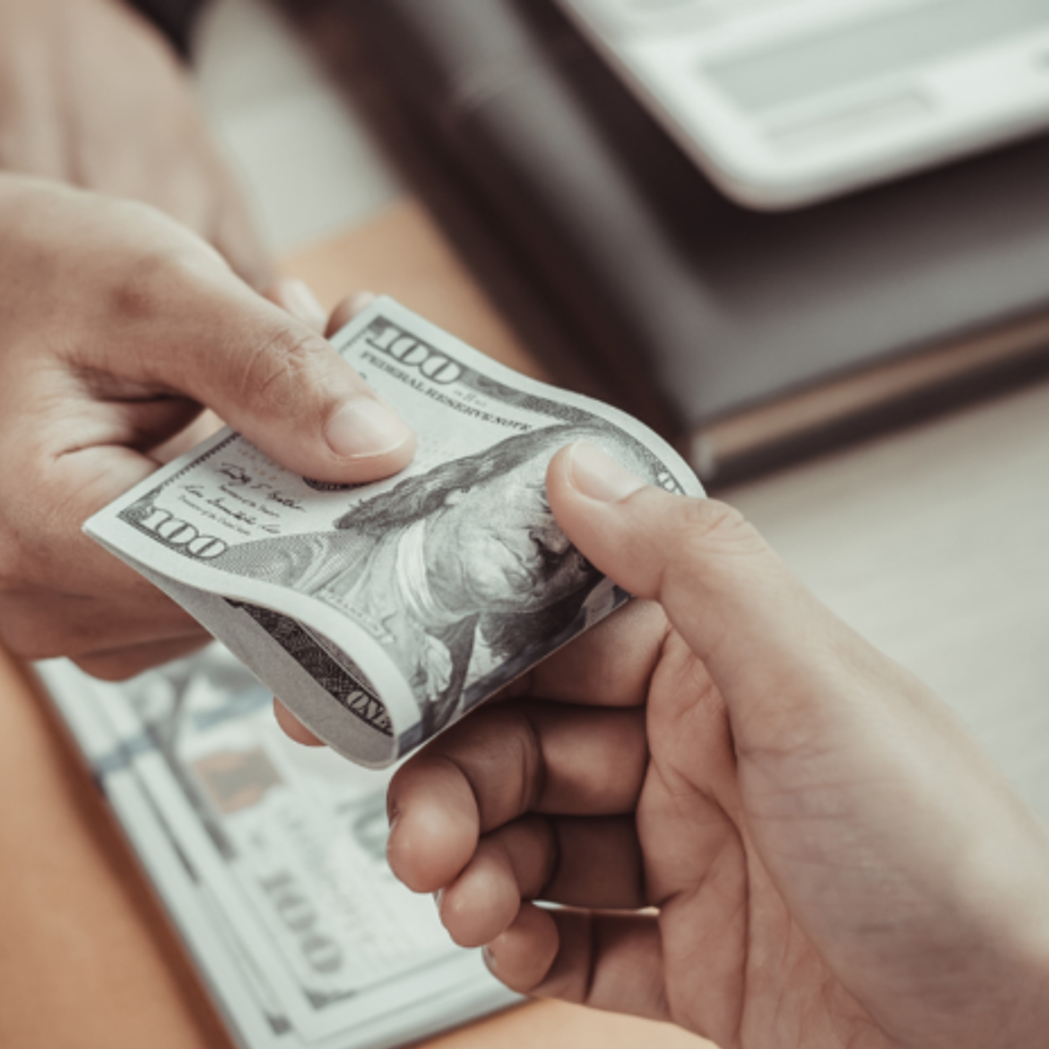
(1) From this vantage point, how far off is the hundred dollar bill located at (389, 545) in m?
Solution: about 0.276 m
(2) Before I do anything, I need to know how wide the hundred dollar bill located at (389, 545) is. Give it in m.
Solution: about 0.066 m
